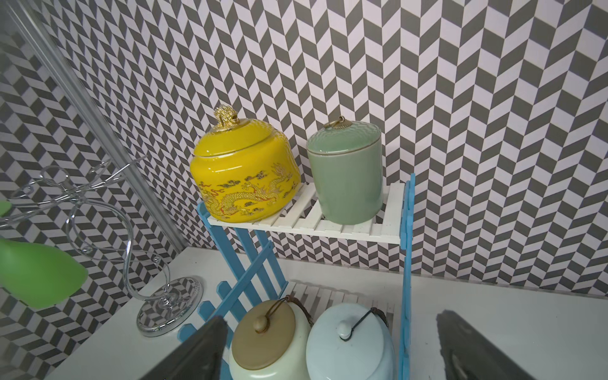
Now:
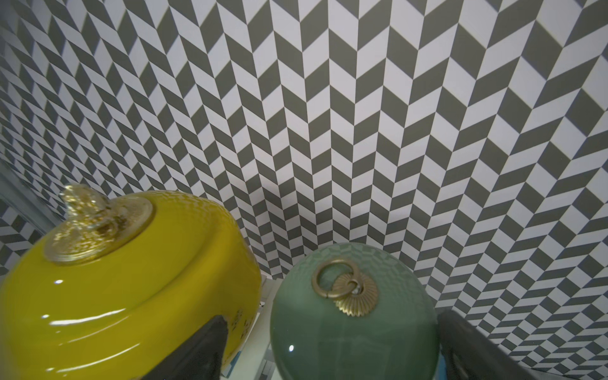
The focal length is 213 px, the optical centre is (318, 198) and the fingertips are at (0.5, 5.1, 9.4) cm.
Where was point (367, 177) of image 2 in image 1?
[364, 93]
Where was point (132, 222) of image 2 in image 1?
[241, 121]
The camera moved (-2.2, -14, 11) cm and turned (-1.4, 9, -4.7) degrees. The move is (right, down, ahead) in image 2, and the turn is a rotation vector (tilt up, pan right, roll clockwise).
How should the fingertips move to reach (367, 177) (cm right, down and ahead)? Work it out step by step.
In image 1: (364, 93)
Lens distortion: small, but non-square pixels can throw off triangulation
Depth ≈ 24.0 cm
Right of the camera ≈ 5.5 cm
Down from the camera ≈ -2.2 cm
Offset = (right, down, depth) - fingertips = (5.5, -2.2, 24.0) - (0.5, 5.1, 9.4) = (5.0, -7.3, 14.6) cm
Between the fingers? no
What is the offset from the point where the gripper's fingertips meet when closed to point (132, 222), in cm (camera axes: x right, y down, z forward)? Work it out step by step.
In image 1: (241, 121)
Lens distortion: small, but non-square pixels can throw off triangulation
Depth ≈ 12.4 cm
Right of the camera = (x - centre x) · depth / focal length = (132 - 318) · 12.4 / 213 = -10.8 cm
Down from the camera = (y - centre y) · depth / focal length = (222 - 198) · 12.4 / 213 = 1.4 cm
Offset = (right, down, depth) - fingertips = (-10.8, 1.4, 12.4) - (0.5, 5.1, 9.4) = (-11.3, -3.7, 3.0) cm
Between the fingers? no
